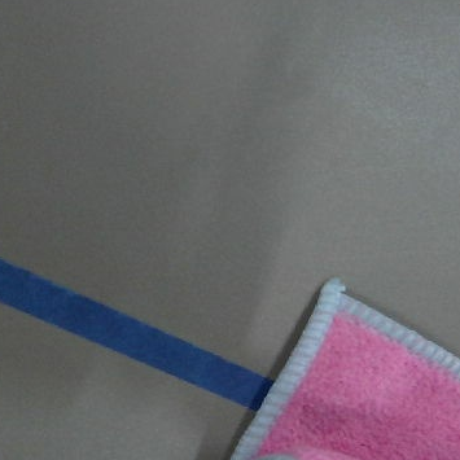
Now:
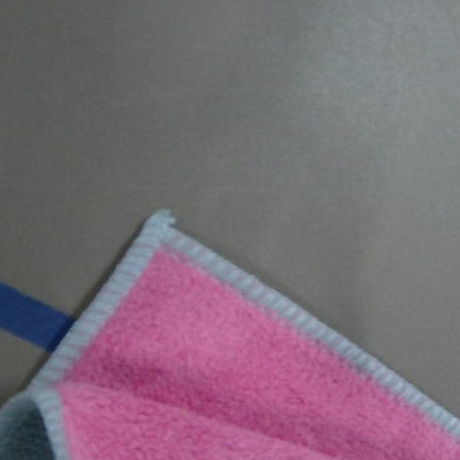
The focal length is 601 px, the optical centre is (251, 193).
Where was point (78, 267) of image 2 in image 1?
[270, 334]
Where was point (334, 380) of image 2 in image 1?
out of view
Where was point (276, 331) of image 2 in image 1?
[436, 378]
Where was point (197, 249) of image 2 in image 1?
[367, 312]
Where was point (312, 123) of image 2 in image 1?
[450, 188]
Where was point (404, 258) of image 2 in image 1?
out of view
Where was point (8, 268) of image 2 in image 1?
[215, 340]
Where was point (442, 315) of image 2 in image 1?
out of view
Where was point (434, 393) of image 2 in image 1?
out of view
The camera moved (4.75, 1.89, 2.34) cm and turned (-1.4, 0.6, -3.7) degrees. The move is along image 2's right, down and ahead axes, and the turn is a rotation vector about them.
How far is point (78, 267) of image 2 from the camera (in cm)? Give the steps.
Match in image 1: (270, 334)
Lens distortion: small
Without the rotation = (270, 334) rotated by (1.4, -0.6, 3.7) degrees = (255, 319)
Disparity in x = 255 − 78 = 177 px
Pixels from centre = 255 − 251 = 4 px
Depth = (focal length × move right − pixels from centre × move ahead) ÷ disparity = (601 × 4.75 − 4 × 2.34) ÷ 177 = (2854.75 − 9.36) ÷ 177 = 2845.39 ÷ 177 = 16.1 cm
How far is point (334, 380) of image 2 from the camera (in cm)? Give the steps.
Match in image 1: out of view, so can't triangulate
Depth ≈ 18.5 cm
